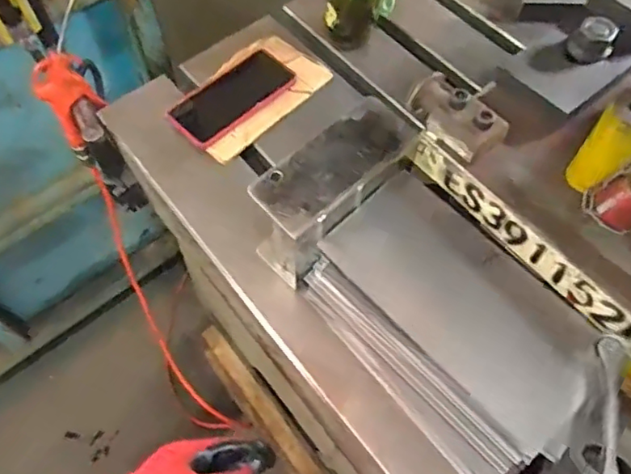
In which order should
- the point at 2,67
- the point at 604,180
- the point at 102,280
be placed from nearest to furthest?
the point at 604,180 → the point at 2,67 → the point at 102,280

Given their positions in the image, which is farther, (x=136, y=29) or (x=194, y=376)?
(x=194, y=376)

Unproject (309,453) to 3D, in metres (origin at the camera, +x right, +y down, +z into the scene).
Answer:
(-0.016, 0.478, 1.275)

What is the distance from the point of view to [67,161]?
1.13 metres

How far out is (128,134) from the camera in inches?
29.29

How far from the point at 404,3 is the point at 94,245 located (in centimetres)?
98.3

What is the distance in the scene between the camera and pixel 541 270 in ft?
1.74

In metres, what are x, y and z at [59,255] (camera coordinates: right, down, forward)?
(-0.612, 0.043, 1.343)

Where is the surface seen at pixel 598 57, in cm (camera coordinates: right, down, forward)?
(27.5, -17.5, 57.2)

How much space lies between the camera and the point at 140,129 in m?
0.74

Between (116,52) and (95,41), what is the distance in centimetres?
4.9

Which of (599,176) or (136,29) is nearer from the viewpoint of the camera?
(599,176)

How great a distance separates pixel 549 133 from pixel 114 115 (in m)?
0.54

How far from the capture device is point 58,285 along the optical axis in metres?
1.42

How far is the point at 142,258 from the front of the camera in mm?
1589

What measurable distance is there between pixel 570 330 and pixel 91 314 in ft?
4.49

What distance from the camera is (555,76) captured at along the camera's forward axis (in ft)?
1.85

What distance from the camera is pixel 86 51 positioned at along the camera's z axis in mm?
983

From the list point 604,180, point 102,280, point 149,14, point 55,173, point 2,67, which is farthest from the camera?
point 102,280

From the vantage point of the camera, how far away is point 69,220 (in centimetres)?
127.8

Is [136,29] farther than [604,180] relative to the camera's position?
Yes

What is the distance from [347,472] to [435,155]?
0.90 m

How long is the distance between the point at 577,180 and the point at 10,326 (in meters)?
1.36
